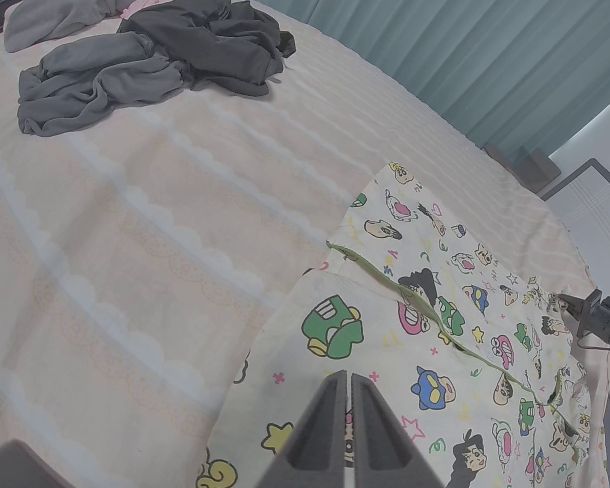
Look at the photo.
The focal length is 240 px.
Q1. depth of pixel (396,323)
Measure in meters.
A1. 0.183m

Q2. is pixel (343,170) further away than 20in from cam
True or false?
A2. false

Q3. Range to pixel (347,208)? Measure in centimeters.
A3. 26.1cm

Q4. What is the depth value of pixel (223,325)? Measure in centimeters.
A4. 15.2cm

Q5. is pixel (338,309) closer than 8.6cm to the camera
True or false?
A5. false

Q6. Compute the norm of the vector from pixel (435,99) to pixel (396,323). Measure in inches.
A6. 58.9in

